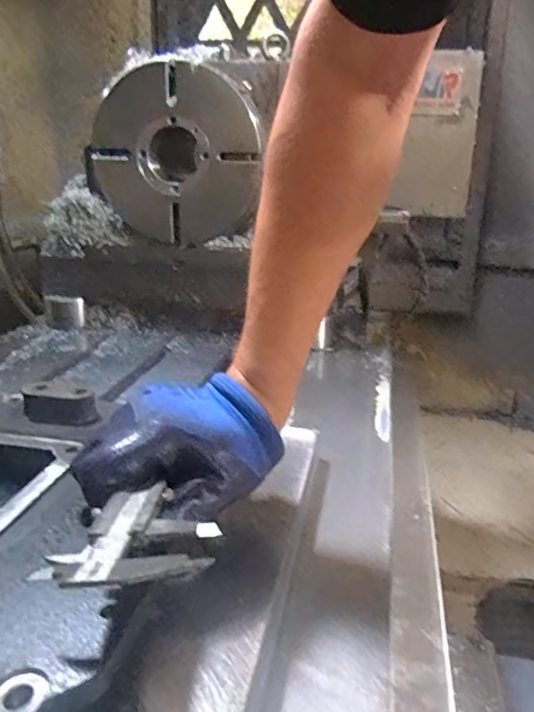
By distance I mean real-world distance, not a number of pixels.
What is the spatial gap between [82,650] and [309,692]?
0.422 feet

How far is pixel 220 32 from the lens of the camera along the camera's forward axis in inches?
54.12

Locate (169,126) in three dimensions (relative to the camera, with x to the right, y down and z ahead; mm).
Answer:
(-134, -320, 752)

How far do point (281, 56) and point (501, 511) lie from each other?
1.099m

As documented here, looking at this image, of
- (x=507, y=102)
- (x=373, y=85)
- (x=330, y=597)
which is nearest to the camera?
(x=373, y=85)

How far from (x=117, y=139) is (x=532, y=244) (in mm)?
1128

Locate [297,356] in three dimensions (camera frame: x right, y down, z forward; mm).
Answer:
(21, -1, 373)

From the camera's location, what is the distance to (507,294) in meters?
1.515

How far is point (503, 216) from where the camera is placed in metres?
1.449

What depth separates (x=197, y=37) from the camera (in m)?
1.391

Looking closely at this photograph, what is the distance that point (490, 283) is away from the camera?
1.518 metres

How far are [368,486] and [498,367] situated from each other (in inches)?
48.28

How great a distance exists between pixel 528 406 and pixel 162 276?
47.03 inches

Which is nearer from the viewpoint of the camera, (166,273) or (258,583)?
(258,583)

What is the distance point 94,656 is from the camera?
249mm

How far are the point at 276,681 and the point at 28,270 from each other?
141.3 centimetres

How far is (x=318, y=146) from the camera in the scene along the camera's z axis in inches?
12.80

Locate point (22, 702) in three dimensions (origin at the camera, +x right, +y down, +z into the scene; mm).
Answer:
(-96, 136, 232)

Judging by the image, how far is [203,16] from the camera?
4.493 feet

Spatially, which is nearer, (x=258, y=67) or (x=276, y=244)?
(x=276, y=244)

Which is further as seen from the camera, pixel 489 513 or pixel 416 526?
pixel 489 513

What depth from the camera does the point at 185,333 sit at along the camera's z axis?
2.841 ft

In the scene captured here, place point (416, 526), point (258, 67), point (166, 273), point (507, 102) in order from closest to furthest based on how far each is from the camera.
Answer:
point (416, 526), point (258, 67), point (166, 273), point (507, 102)
